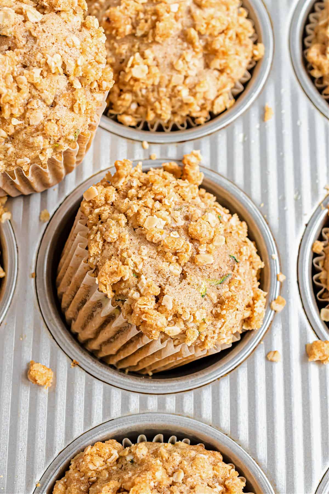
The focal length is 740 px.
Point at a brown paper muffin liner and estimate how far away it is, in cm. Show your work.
Position in the image: (109, 317)
Edges: (59, 266), (166, 369)
Size in the image = √((166 − 59)² + (369 − 266)²) = 149 px
True size ≈ 4.5 cm
Distance from the camera = focal length × true size / size in the image = 740 × 4.5 / 149 = 22.3 cm
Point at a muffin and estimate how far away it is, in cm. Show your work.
Position in the image: (157, 269)
Edges: (118, 161), (191, 358)
Size in the image = √((191 − 118)² + (358 − 161)²) = 210 px
True size ≈ 6.2 cm
Distance from the camera = focal length × true size / size in the image = 740 × 6.2 / 210 = 21.8 cm
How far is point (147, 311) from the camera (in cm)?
20.5
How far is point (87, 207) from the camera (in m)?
0.22
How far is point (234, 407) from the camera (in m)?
0.23
